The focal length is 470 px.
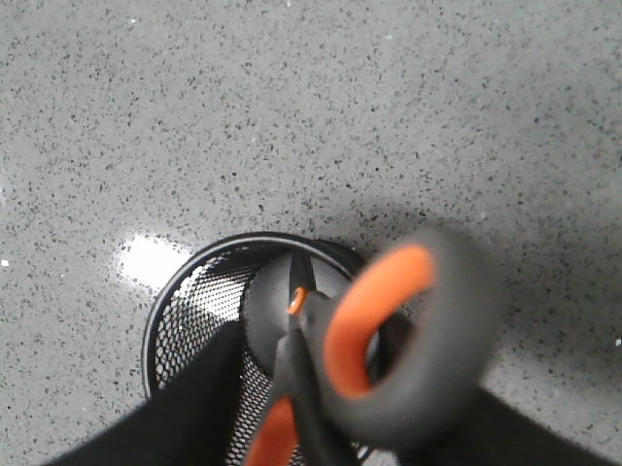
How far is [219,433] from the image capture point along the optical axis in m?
0.085

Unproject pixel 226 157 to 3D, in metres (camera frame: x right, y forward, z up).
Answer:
(-0.049, 0.264, 0.036)

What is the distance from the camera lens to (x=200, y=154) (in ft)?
0.874

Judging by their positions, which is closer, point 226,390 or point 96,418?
point 226,390

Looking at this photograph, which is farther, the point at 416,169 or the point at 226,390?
the point at 416,169

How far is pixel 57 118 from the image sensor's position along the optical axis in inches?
11.08

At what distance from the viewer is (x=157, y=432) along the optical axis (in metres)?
0.069

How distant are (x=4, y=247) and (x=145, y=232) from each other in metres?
0.089

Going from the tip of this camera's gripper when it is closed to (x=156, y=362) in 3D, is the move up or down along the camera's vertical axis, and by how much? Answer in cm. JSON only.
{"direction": "down", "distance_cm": 2.0}

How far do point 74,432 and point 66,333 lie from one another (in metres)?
0.056

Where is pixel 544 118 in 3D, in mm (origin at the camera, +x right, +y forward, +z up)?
(114, 239, 52)

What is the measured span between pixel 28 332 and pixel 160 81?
164 mm

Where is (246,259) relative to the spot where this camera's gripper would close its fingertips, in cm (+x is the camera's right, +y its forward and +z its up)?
(-3.1, 9.2, 1.6)

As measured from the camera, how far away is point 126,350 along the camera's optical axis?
0.881 ft

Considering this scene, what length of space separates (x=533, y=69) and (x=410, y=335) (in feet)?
0.638

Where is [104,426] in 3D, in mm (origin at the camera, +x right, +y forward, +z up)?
(-118, 269, -114)

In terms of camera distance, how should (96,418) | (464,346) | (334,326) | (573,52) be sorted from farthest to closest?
(96,418), (573,52), (334,326), (464,346)

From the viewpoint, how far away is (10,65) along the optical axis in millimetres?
288

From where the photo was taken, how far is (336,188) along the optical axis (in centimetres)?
25.3

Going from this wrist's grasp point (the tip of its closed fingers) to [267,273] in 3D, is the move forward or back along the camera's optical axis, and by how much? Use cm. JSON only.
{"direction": "forward", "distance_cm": 12.9}

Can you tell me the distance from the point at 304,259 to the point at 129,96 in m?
0.160

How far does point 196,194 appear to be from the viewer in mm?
266

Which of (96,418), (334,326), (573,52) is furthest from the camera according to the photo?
(96,418)

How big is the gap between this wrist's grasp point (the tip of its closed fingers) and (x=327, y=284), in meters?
0.118

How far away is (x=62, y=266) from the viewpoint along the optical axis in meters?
0.277

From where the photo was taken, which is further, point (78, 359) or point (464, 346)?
point (78, 359)

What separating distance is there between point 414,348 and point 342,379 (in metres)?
0.015
